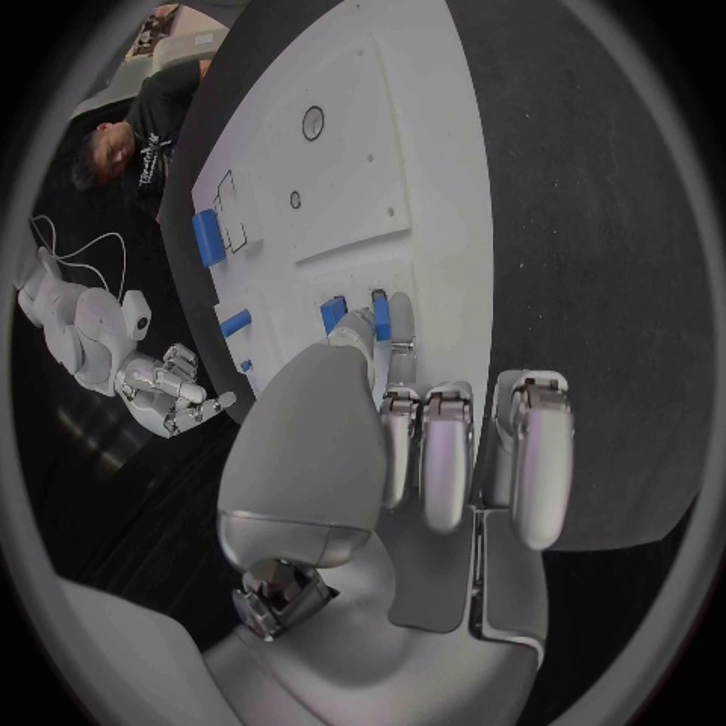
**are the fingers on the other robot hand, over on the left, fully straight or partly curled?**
partly curled

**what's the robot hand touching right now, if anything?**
looks like a small blue piece

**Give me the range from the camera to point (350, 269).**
15.0 cm

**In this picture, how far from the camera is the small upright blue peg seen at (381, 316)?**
13.8 cm

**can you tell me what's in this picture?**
a silver robot hand reaches over a white table with blue pieces and white boards on it, while another robot arm and a person in a dark shirt are off to the left.

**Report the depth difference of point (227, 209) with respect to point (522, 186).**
9.1 cm

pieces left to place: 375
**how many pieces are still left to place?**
there are 375 pieces left to place.

